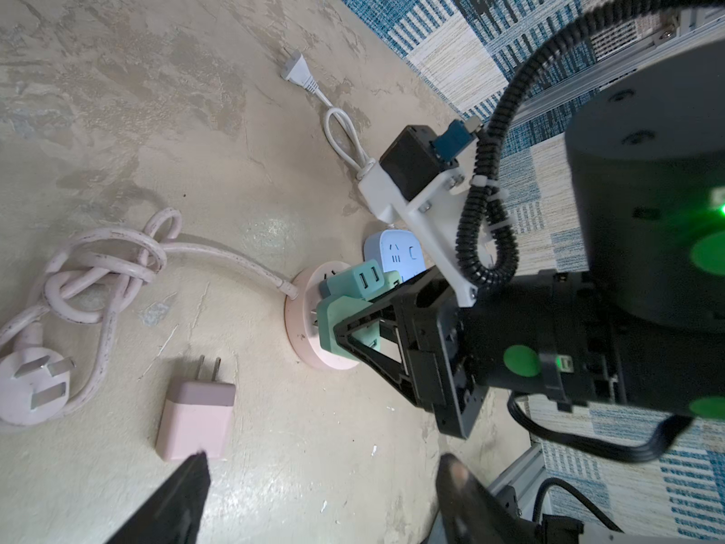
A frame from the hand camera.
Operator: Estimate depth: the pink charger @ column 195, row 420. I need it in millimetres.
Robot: Approximately 190 millimetres
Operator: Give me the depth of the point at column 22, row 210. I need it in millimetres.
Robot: Approximately 156 millimetres
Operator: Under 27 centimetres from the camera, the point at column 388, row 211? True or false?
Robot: True
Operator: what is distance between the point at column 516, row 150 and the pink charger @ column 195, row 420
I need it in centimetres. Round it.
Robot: Approximately 90 centimetres
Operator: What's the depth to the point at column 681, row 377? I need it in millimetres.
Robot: Approximately 128 millimetres
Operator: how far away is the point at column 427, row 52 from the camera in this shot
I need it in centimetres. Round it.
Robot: Approximately 62 centimetres
